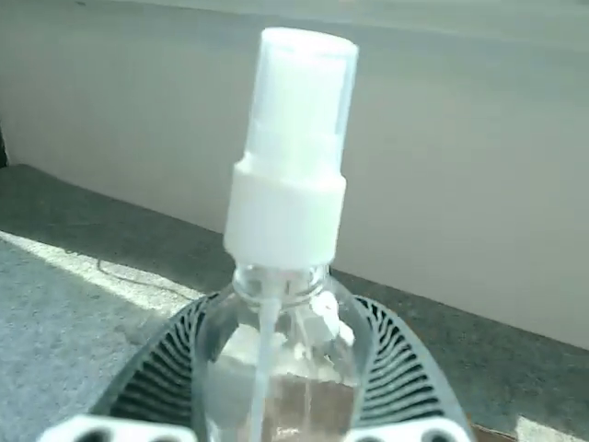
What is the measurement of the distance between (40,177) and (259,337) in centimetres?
61.6

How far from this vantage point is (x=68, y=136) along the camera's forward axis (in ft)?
1.797

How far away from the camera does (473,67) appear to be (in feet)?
1.033

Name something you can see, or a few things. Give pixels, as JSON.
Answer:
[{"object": "clear bottle", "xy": [276, 365]}]

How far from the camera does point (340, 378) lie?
9.7 cm

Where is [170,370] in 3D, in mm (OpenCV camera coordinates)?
(-29, 32, 89)

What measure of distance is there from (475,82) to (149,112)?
1.127 ft

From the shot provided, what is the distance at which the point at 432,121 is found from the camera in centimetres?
34.4

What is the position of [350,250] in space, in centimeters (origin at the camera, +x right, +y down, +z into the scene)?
(4.7, 2.9, 42.9)

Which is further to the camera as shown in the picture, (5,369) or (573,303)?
(573,303)

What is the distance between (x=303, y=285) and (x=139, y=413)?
1.63 inches

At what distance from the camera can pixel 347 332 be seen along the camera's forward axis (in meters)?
0.100

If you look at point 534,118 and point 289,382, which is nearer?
point 289,382

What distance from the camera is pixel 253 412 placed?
94 millimetres

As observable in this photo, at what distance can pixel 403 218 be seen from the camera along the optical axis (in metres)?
0.390

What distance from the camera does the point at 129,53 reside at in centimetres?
45.1

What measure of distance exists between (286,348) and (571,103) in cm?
30.2

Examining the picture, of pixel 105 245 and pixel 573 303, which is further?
pixel 105 245
